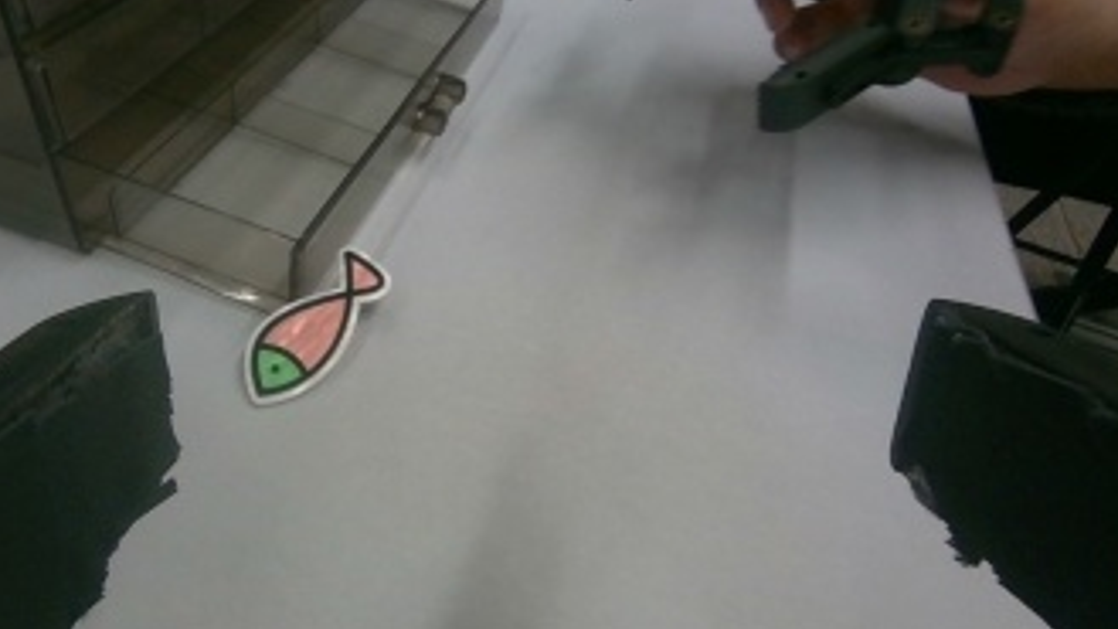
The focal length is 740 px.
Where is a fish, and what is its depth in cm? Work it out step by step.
Pixel: (304, 334)
Edge pixels: (248, 395), (378, 265)
Size in the image = sqrt((378 - 248)^2 + (395 - 265)^2) = 184 px
Physical size: about 5.6 cm
Depth = focal length * physical size / size in the image = 740 * 5.6 / 184 = 22.5 cm
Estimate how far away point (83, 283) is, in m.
0.226
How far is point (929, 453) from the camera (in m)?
0.081
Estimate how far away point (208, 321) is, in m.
0.224
